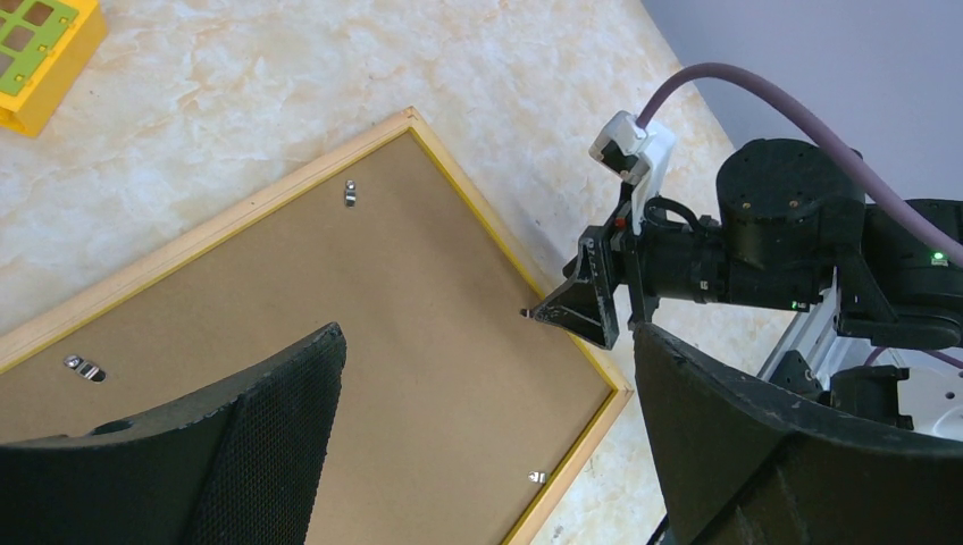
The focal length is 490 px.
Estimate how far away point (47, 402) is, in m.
0.282
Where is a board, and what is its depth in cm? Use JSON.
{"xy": [483, 400], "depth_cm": 40.7}
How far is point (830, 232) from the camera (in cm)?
26.8
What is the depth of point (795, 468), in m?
0.070
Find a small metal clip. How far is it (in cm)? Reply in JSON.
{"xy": [75, 362], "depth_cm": 29.2}
